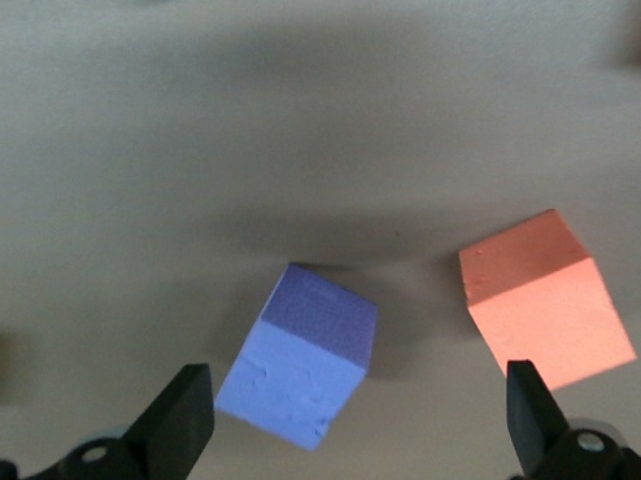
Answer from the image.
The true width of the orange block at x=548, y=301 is 6.0 centimeters.
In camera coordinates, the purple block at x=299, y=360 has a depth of 24.7 centimeters.
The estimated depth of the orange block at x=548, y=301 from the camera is 22.5 centimeters.
